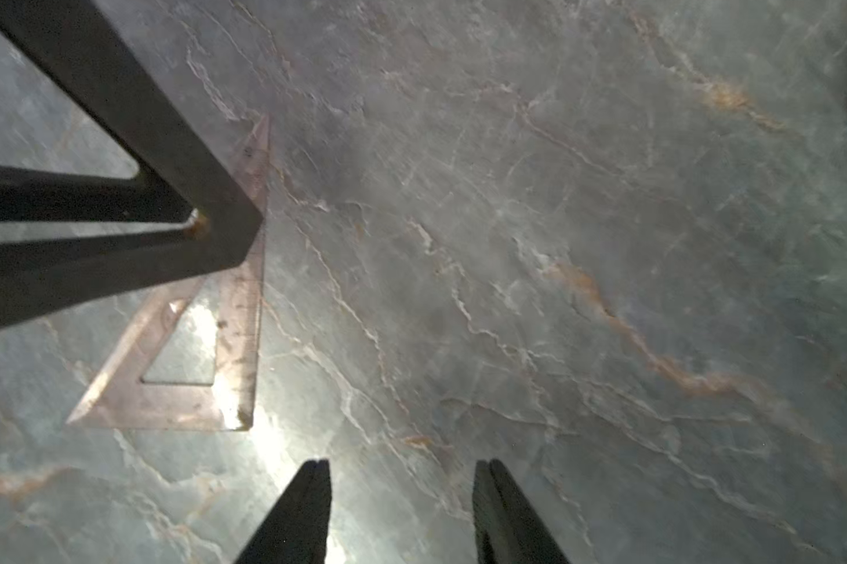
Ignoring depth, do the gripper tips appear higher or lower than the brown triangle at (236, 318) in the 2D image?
The gripper tips are lower in the 2D image.
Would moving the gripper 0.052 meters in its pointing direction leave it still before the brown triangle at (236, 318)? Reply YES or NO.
YES.
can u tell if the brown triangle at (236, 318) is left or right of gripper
Relative to the gripper, the brown triangle at (236, 318) is on the left.
